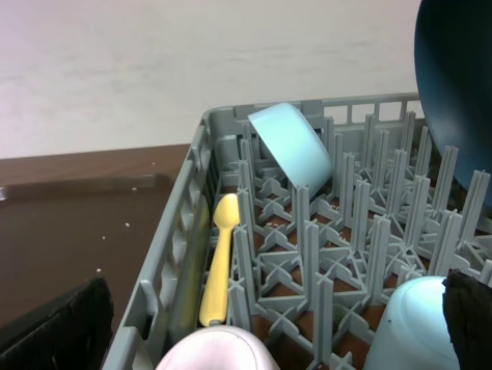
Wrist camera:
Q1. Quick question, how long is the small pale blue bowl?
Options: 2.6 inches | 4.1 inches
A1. 4.1 inches

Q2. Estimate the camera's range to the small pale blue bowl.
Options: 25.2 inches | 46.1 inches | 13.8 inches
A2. 13.8 inches

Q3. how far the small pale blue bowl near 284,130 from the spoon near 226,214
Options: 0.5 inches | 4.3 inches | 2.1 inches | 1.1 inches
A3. 4.3 inches

